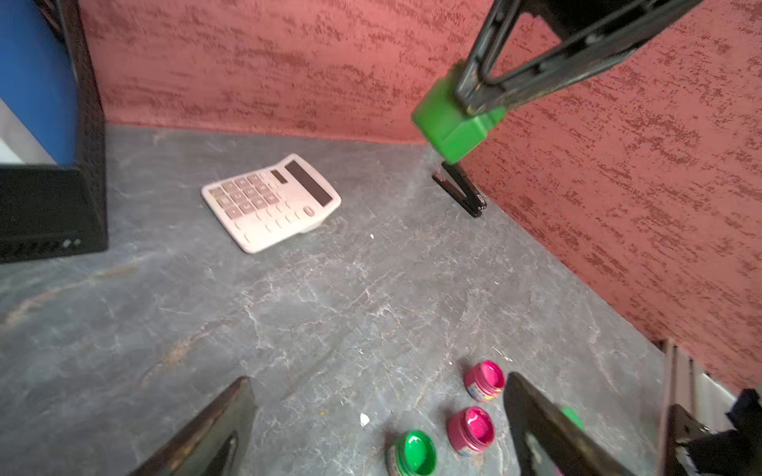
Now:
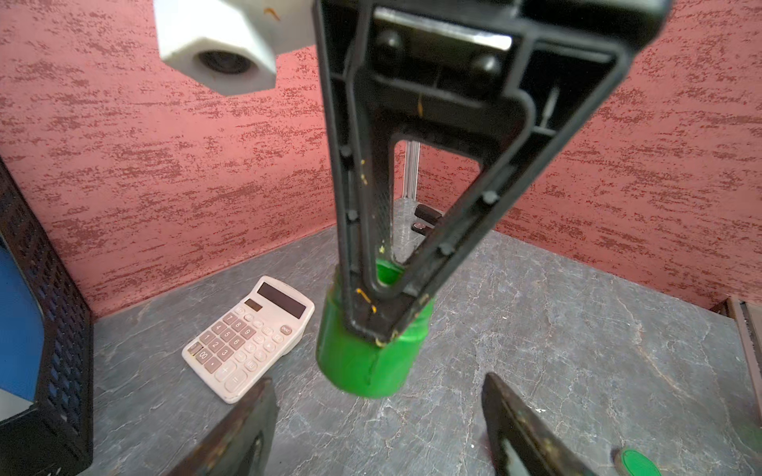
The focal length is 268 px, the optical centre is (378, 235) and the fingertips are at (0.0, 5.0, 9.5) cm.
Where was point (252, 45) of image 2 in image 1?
out of view
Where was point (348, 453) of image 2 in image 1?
[348, 330]
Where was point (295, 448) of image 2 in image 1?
[303, 309]
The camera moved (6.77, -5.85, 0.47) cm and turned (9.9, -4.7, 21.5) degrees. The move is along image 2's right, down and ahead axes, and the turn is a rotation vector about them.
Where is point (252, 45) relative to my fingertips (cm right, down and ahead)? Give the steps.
Same point in image 1: out of view, so can't triangulate
Depth: about 9.5 cm
Right of the camera: about -4.4 cm
Down from the camera: about -6.3 cm
From the fingertips = (right, down, depth) - fingertips = (-4.4, -6.3, 9.5) - (0.0, 5.0, 9.5) = (-4.4, -11.3, 0.0) cm
If I closed now, would that point be between the fingertips? no
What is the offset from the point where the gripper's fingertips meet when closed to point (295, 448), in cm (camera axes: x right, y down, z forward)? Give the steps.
Same point in image 1: (303, 309)
Lens distortion: small
With the camera's turn undone = (303, 309) rotated by (-9.9, 4.7, -21.5) degrees = (364, 379)
Disparity in x = 364 - 295 = 69 px
Pixels from centre = 364 - 378 = -14 px
Depth = (focal length * move right - pixels from centre * move ahead) / disparity = (268 * 6.77 - (-14) * 0.47) / 69 = (1814.36 - (-6.58)) / 69 = 1820.94 / 69 = 26.4 cm
Right of the camera: about -8.2 cm
Down from the camera: about 19.6 cm
From the fingertips = (right, down, depth) - fingertips = (-8.2, 19.6, 26.4) - (0.0, 5.0, 9.5) = (-8.2, 14.6, 16.9) cm
If I closed now, would that point be between the fingertips? no
